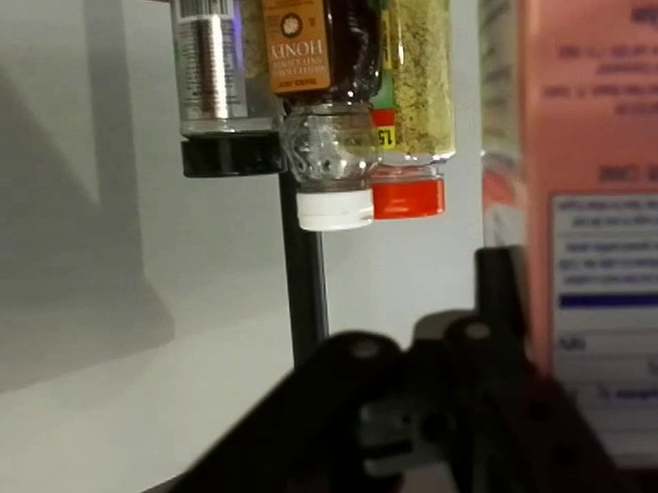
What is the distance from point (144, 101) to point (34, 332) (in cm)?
20.8

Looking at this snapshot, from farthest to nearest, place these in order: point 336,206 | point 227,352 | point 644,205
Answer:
1. point 227,352
2. point 336,206
3. point 644,205

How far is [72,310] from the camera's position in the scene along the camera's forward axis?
24.77 inches

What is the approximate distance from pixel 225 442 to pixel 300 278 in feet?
1.610

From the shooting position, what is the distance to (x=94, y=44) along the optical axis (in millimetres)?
633

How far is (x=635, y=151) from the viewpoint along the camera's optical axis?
108 mm

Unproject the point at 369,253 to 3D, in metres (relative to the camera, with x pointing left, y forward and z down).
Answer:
(-0.048, 0.876, 0.008)

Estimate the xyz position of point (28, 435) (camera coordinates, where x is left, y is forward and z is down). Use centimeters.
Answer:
(22.0, 60.9, 14.1)

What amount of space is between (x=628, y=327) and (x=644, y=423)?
17 millimetres

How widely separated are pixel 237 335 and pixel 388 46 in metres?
0.422

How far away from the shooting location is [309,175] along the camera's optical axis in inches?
15.48

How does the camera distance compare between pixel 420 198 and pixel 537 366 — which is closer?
pixel 537 366

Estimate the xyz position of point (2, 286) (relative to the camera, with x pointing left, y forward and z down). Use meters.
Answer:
(0.231, 0.587, 0.028)

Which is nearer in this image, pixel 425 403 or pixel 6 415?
pixel 425 403

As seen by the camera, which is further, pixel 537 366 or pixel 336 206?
pixel 336 206

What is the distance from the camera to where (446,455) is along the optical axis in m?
0.123

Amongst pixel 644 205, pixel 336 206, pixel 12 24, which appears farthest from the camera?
pixel 12 24

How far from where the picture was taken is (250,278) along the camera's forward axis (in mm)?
761

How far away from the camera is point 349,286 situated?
0.860 m

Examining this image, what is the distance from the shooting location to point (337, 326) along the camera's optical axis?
2.800ft

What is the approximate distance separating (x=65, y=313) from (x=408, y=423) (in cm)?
55.0

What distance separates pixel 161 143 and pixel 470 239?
488 millimetres

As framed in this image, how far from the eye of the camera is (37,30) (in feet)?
1.955
